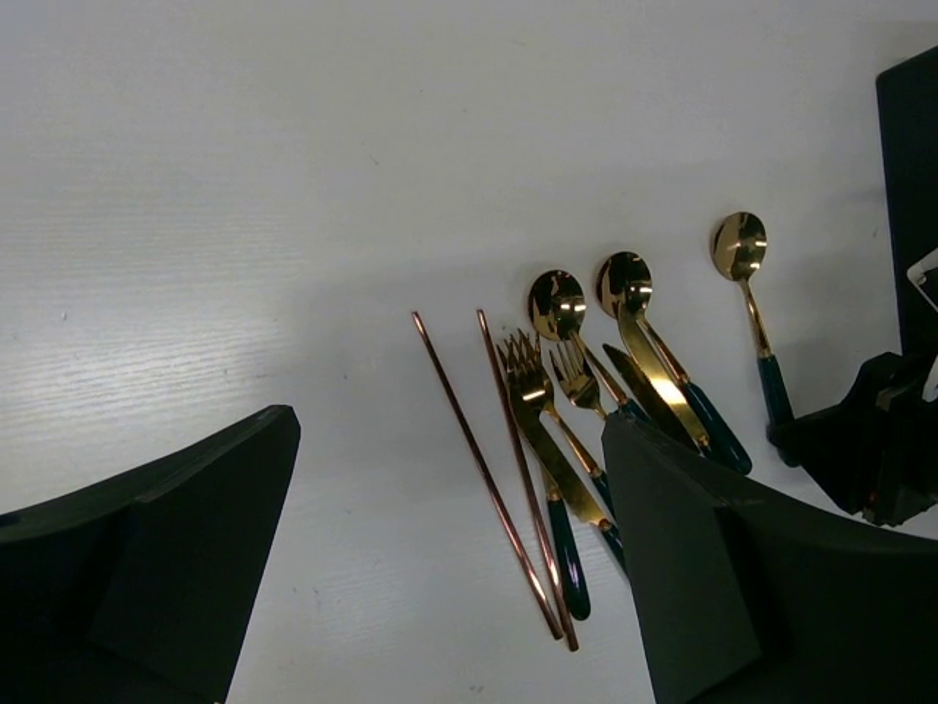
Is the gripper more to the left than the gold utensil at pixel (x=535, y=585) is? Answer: yes
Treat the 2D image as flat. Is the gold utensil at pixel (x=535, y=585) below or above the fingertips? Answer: In the 2D image, the gold utensil at pixel (x=535, y=585) is below the fingertips.
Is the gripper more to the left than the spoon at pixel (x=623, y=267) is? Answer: yes
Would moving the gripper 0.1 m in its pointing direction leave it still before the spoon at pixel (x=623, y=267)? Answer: yes
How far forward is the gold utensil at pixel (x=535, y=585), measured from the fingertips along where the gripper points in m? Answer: 0.038 m more.
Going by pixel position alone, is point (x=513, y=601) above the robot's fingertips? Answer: No.
